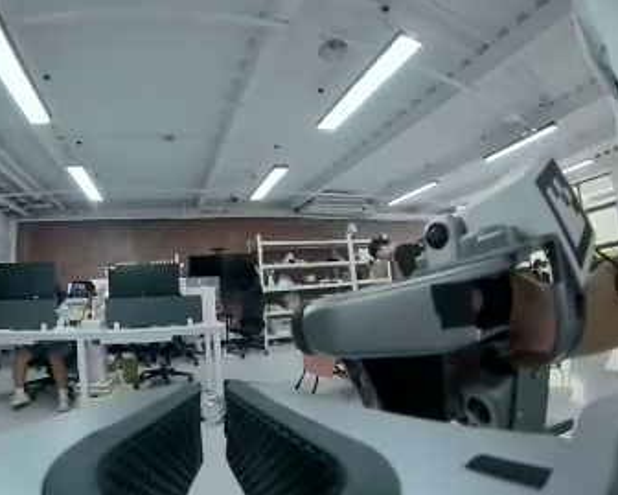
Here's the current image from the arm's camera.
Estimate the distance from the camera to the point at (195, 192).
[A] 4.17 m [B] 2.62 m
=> [A]
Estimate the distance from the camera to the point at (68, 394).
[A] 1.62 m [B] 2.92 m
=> [A]
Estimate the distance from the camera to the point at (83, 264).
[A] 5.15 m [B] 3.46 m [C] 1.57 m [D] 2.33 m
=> [B]
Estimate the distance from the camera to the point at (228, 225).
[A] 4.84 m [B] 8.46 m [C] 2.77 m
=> [A]
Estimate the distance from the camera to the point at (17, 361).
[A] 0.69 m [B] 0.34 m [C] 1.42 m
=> [C]
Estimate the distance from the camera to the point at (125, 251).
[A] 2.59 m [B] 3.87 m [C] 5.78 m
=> [B]
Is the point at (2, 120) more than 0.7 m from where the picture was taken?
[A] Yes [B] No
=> [A]
